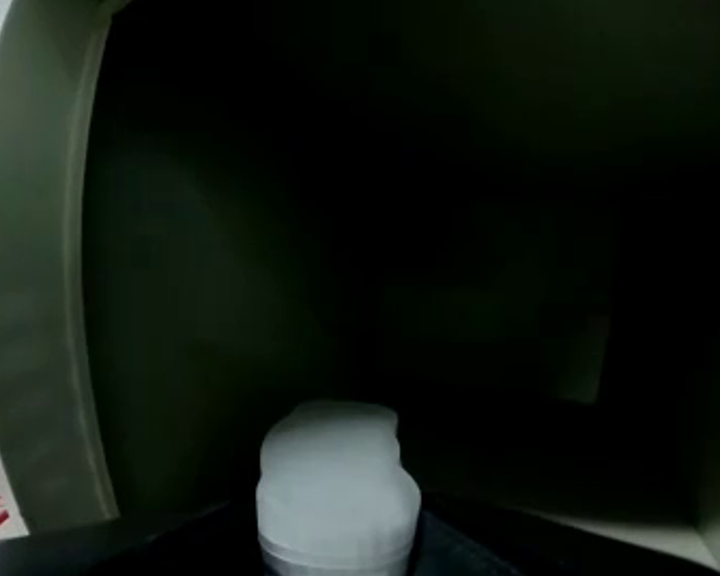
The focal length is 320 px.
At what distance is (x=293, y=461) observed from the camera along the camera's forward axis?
0.267 feet

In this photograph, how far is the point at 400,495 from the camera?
0.076 m

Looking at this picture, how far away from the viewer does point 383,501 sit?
2.86 inches

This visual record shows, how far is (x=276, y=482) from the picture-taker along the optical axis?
0.075 meters

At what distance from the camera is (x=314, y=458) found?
0.268 feet

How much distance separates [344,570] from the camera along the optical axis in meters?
0.064

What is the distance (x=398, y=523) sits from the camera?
0.070m

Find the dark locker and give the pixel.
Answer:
(44,258)

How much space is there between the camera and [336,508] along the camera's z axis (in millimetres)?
69
